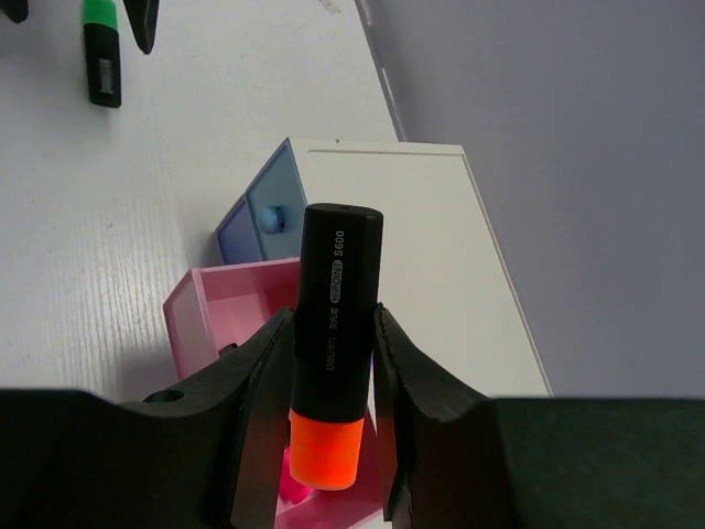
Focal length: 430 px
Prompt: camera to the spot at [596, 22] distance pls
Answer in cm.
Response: 39.9 centimetres or so.

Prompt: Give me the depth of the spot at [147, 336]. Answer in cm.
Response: Its depth is about 33.6 centimetres.

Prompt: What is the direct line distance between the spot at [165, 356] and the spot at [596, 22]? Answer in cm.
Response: It comes to 48.4 centimetres.

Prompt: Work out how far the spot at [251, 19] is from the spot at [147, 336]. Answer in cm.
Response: About 38.6 centimetres apart.

